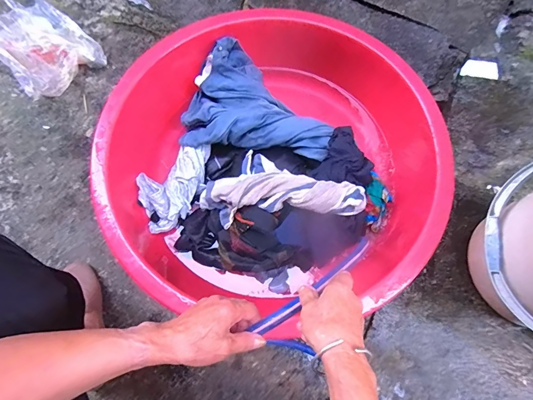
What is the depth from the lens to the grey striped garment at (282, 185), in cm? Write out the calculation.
Edges: (199, 206), (364, 188)
Actual size across the view ≈ 33.0 cm
Size in the image = √((364 - 199)² + (206 - 188)²) = 166 px
Focal length ≈ 340 px
Distance from the camera = focal length × actual size / size in the image = 340 × 33.0 / 166 = 67.6 cm
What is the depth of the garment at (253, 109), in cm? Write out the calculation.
Edges: (182, 135), (331, 135)
Actual size across the view ≈ 34.1 cm
Size in the image = 331 - 182 = 149 px
Distance from the camera = focal length × actual size / size in the image = 340 × 34.1 / 149 = 77.8 cm
